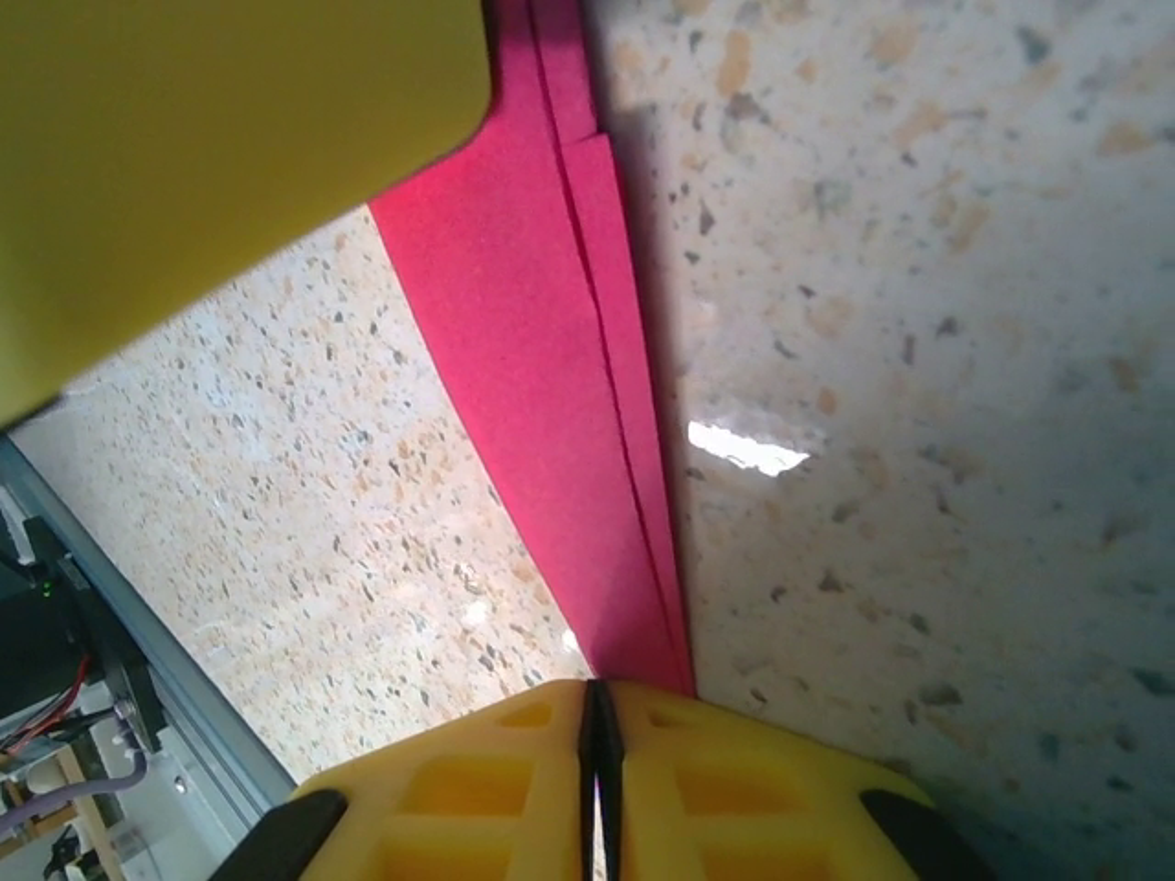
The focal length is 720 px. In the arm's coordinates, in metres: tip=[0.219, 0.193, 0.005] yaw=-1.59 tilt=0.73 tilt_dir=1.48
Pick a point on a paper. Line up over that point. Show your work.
Paper: pixel (507, 239)
Spot straight below the gripper: (613, 704)
Error right in the picture ≈ -0.011 m
Error up in the picture ≈ 0.059 m
Picture right, in the arm's axes = (cos(yaw), sin(yaw)) = (cos(-1.59), sin(-1.59)) = (-0.019, -1.000)
Picture up, in the arm's axes = (-sin(yaw), cos(yaw)) = (1.000, -0.019)
Move = error right × picture right + error up × picture up = -0.011 × (-0.019, -1.000) + 0.059 × (1.000, -0.019) = (0.059, 0.010) m
Goal = tip + move = (0.219, 0.193) + (0.059, 0.010) = (0.278, 0.203) m
Length of the move = √(0.059² + 0.010²) = 0.060 m
Lined up already (within 0.02 m)? 0.060 ≥ 0.02, so no
